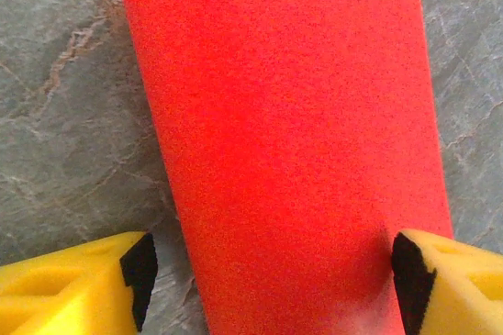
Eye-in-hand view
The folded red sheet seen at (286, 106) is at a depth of 3.0 in.
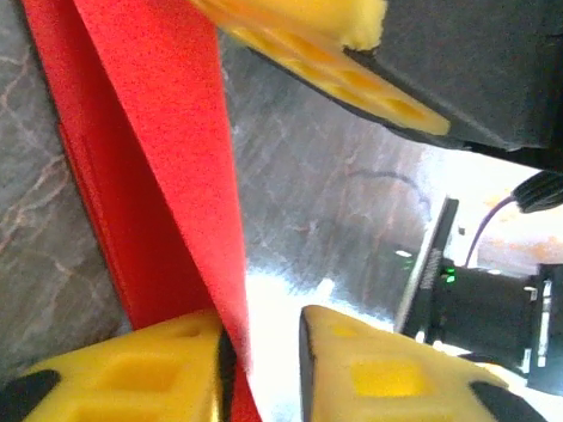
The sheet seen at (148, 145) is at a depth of 3.0 in.
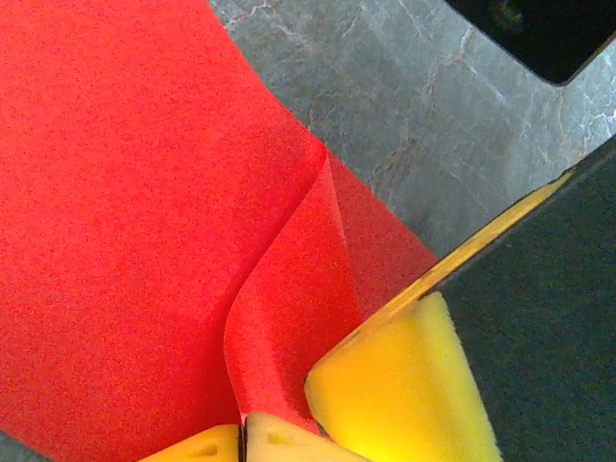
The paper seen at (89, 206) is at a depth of 3.5 in.
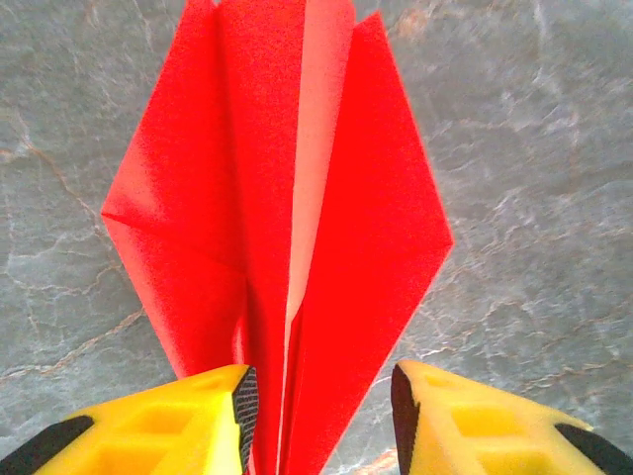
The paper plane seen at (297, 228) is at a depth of 5.1 in.
